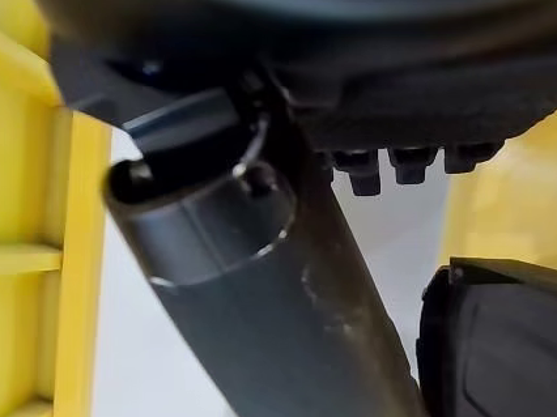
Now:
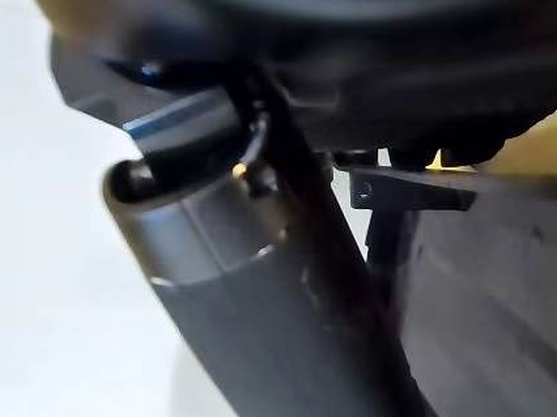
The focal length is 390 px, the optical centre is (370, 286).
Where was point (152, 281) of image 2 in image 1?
on the gripper
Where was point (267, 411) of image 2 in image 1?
on the gripper
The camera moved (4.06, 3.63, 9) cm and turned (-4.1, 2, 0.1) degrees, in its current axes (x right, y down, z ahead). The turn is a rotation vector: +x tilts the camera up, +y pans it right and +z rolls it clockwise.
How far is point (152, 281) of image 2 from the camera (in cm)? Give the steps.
In image 1: it moves with the camera, so can't triangulate
Depth by eye ≈ 5.9 cm
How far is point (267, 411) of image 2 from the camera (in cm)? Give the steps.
In image 1: it moves with the camera, so can't triangulate
Depth by eye ≈ 6.9 cm
